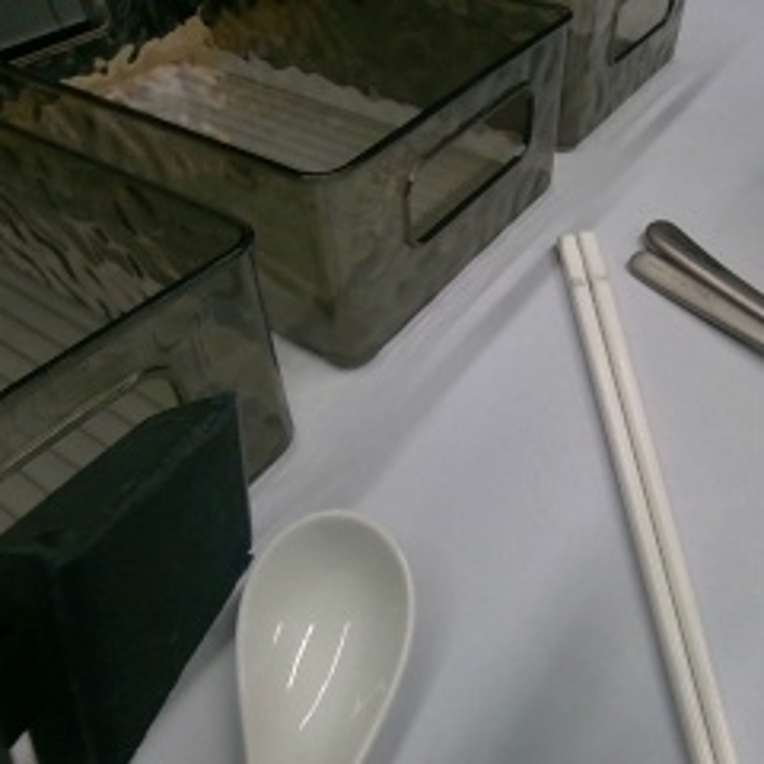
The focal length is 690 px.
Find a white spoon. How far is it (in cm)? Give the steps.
Location: (326, 600)
Edge pixels: (237, 636), (409, 636)
Apparent size = 409 − 237 = 172 px
Actual size ≈ 4.2 cm
Distance = focal length × actual size ÷ apparent size = 690 × 4.2 ÷ 172 = 16.8 cm
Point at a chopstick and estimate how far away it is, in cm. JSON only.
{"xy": [682, 644], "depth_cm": 17.9}
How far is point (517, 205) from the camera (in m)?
0.299
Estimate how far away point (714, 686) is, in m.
0.172
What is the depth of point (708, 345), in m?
0.255
